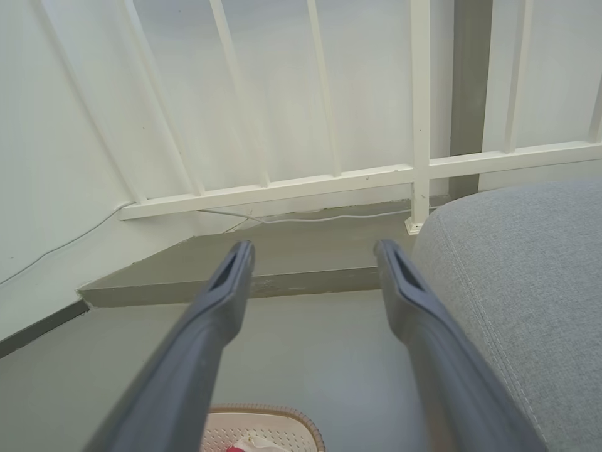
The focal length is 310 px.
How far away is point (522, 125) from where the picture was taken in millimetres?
736

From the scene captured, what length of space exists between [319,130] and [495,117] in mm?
504

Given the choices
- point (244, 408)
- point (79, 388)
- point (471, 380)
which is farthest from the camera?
point (79, 388)

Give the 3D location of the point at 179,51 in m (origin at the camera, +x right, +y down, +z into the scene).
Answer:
(-0.358, -0.511, 0.883)

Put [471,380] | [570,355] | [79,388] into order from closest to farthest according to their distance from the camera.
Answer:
[471,380]
[570,355]
[79,388]

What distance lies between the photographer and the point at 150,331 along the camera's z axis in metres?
0.806

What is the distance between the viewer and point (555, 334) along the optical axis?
0.728ft

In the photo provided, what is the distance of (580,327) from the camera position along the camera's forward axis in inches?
8.53

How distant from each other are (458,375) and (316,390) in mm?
583

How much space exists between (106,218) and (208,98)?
47.6 cm

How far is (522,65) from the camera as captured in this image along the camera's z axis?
0.614m

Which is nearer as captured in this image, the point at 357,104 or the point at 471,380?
the point at 471,380

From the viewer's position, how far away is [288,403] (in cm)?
56.2

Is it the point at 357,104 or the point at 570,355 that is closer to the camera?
the point at 570,355

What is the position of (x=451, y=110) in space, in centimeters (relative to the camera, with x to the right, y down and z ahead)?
(44.9, -34.3, 89.7)

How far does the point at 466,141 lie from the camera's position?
2.907 ft

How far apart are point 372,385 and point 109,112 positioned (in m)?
0.930

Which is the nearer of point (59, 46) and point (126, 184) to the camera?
point (59, 46)

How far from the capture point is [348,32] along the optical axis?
2.691 ft

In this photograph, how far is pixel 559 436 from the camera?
0.578 ft

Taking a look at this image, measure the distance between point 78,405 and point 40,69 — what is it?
2.588 feet

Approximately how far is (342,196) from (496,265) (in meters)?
0.750

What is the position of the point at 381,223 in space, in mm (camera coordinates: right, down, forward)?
(236, -6, 897)
